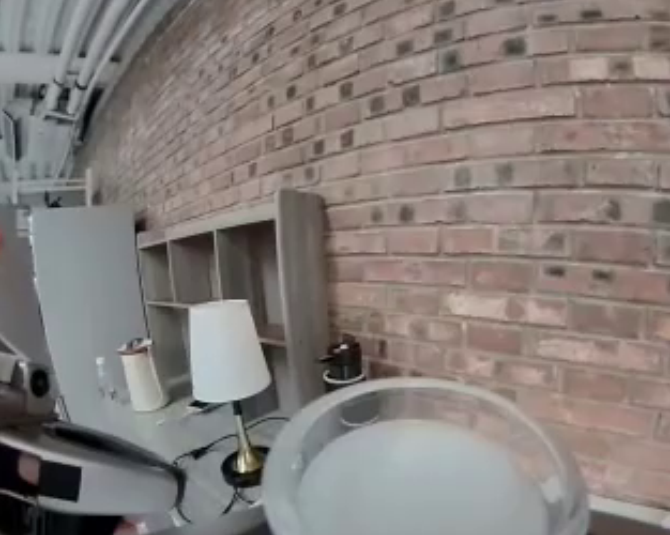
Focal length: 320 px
Judging by depth only, is pixel x=484, y=105 nearer to the viewer than pixel x=309, y=255?
[a] No
[b] Yes
=> [b] Yes
What's the depth of pixel x=221, y=405 in this frame?
[a] 99.8 centimetres
[b] 21.6 centimetres
[c] 59.9 centimetres
[d] 36.0 centimetres
=> [a] 99.8 centimetres
Check which of pixel x=606, y=349 and pixel x=155, y=148 is farther from the camera.
[a] pixel x=155, y=148
[b] pixel x=606, y=349
=> [a] pixel x=155, y=148
Checking: how far is pixel x=375, y=253 from pixel x=161, y=221?
[a] 226.5 centimetres
[b] 122.9 centimetres
[c] 66.6 centimetres
[d] 36.1 centimetres
=> [b] 122.9 centimetres
what depth is pixel x=375, y=253 at
[a] 70.0 centimetres
[b] 42.6 centimetres
=> [a] 70.0 centimetres
